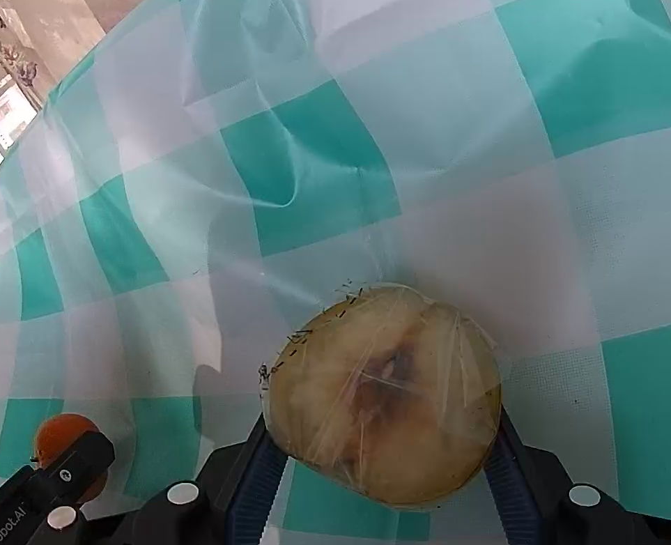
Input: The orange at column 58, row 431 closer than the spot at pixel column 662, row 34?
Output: No.
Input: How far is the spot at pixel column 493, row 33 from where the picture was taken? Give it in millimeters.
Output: 114 mm.
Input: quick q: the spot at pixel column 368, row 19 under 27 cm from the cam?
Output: Yes.
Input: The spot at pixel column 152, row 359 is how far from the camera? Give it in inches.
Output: 8.2 in.
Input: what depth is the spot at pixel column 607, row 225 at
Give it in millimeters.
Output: 107 mm.
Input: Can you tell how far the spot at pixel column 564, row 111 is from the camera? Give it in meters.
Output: 0.113 m.
